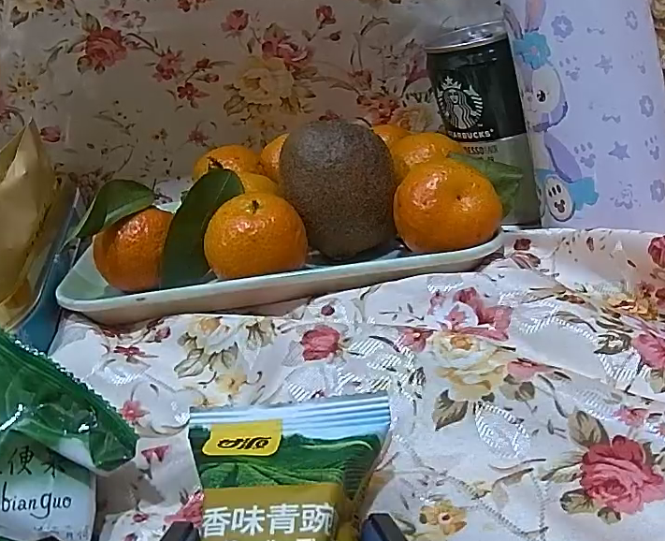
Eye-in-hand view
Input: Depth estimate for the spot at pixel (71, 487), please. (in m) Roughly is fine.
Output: 0.17 metres
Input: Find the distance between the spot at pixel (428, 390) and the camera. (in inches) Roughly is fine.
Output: 8 inches
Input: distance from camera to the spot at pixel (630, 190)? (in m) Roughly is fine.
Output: 0.26 metres
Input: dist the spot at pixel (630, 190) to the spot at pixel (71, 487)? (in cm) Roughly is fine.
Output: 23 centimetres
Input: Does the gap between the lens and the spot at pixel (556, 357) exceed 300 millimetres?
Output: No
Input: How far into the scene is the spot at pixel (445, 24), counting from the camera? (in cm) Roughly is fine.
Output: 35 centimetres
